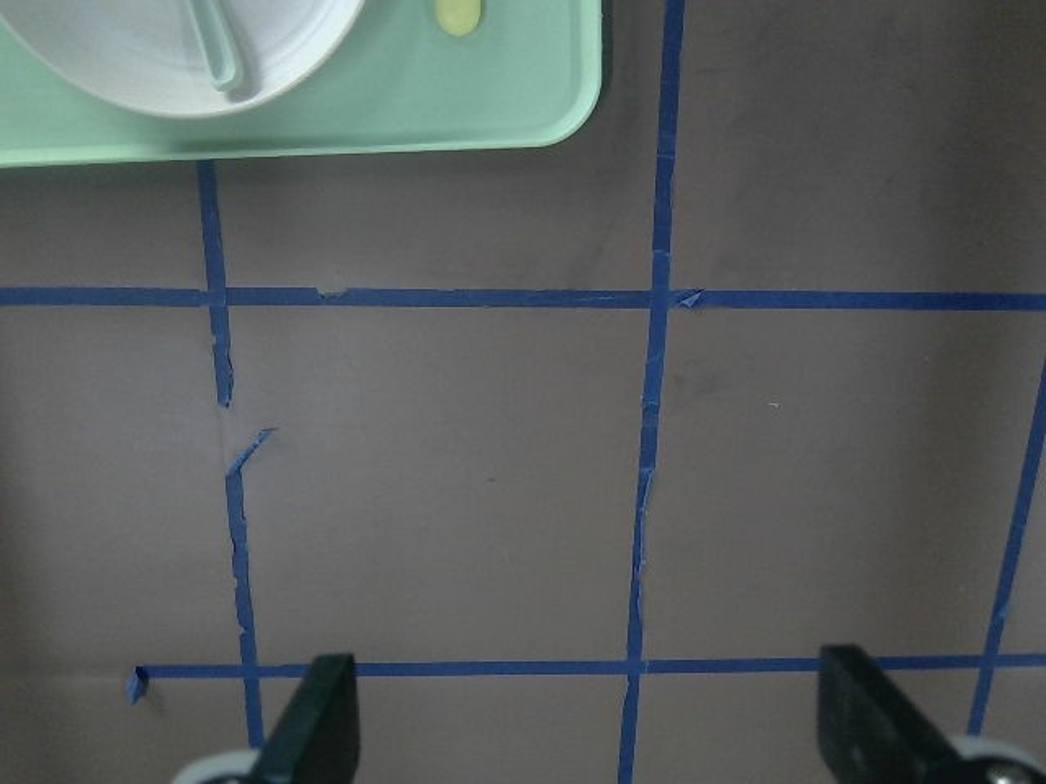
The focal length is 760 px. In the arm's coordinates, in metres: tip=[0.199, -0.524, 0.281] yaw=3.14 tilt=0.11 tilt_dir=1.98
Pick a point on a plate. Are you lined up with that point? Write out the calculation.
Plate: at (133, 53)
Where the gripper would land: (528, 395)
Gap right in the picture ≈ -0.193 m
Gap up in the picture ≈ 0.185 m
Picture right, in the arm's axes = (cos(yaw), sin(yaw)) = (cos(3.14), sin(3.14)) = (-1.000, 0.002)
Picture up, in the arm's axes = (-sin(yaw), cos(yaw)) = (-0.002, -1.000)
Move = gap right × picture right + gap up × picture up = -0.193 × (-1.000, 0.002) + 0.185 × (-0.002, -1.000) = (0.193, -0.185) m
Goal = tip + move = (0.199, -0.524) + (0.193, -0.185) = (0.392, -0.709) m
Length of the move = √(0.193² + (-0.185)²) = 0.267 m
Lined up (within 0.02 m)? 0.267 ≥ 0.02, so no
